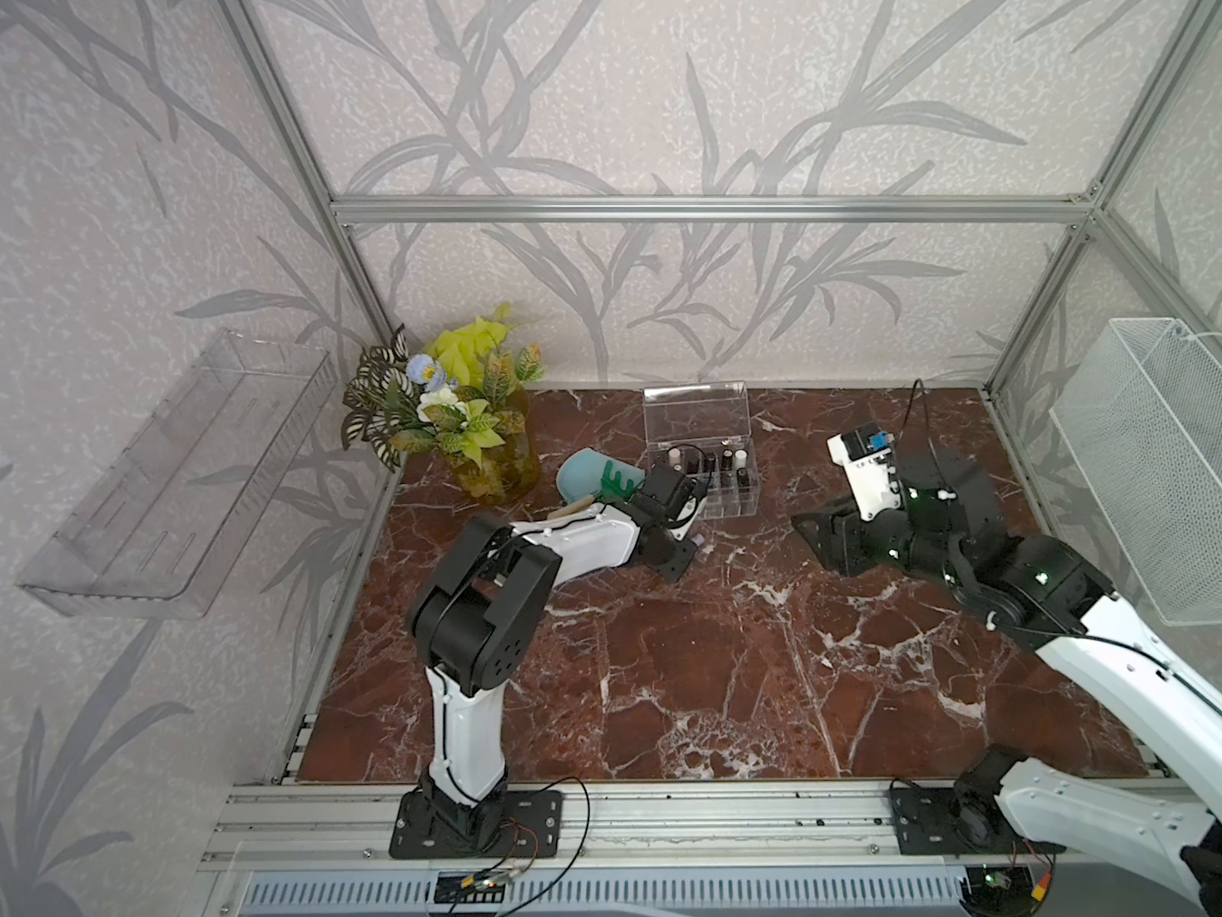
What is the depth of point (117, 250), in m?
0.626
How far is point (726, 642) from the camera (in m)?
0.901
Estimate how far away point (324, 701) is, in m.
0.851
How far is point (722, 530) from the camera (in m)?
1.022
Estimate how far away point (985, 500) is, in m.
0.503
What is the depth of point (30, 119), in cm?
53.9
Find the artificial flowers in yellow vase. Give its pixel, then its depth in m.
(460, 396), 0.898 m
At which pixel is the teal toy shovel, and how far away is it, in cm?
(582, 472), 109.0 cm
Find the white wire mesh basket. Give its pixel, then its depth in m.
(1221, 527), 0.621 m
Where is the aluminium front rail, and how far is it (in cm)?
(255, 823), 76.7 cm
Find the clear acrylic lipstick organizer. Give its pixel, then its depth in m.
(712, 419), 1.183 m
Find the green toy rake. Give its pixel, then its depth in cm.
(612, 484), 106.9 cm
